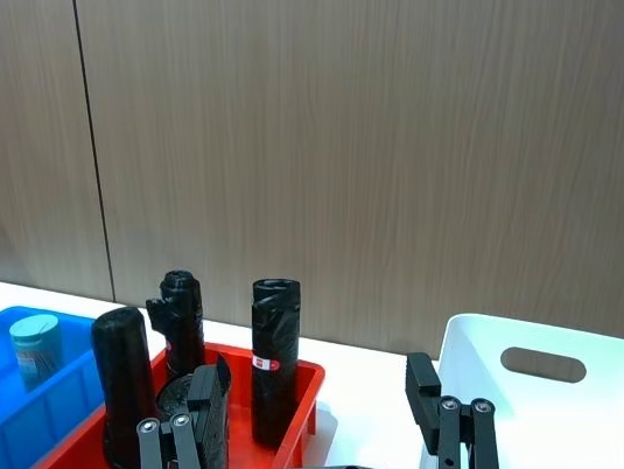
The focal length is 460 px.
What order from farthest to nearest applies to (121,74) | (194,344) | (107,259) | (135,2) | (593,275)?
(107,259) → (121,74) → (135,2) → (593,275) → (194,344)

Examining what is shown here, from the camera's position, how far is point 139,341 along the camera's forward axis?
1.205 ft

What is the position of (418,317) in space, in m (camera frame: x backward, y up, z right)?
(-0.605, -0.109, 0.139)

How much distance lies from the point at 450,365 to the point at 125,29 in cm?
57.4

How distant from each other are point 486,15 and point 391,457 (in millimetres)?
461

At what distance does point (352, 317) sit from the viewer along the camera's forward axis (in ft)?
2.074

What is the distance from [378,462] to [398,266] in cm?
23.5

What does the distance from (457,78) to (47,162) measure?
602 millimetres

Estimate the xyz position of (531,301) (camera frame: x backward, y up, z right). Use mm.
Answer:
(-557, -81, 264)

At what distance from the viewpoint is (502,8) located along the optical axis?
471 millimetres

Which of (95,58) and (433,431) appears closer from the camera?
(433,431)

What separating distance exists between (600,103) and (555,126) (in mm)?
45

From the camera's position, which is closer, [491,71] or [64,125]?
[491,71]

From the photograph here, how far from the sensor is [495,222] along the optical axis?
0.540 metres

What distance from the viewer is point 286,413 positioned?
446 mm

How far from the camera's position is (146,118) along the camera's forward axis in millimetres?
626

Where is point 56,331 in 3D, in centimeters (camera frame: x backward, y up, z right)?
(-51.1, -11.0, -28.9)

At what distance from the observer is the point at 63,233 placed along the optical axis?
72.9 centimetres

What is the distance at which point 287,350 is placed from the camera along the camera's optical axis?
0.435 meters

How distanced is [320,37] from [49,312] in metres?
0.467

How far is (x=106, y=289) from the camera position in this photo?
741 millimetres

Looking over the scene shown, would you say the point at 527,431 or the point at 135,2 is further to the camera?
the point at 135,2

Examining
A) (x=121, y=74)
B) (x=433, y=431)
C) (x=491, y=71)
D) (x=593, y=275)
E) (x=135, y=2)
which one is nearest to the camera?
(x=433, y=431)
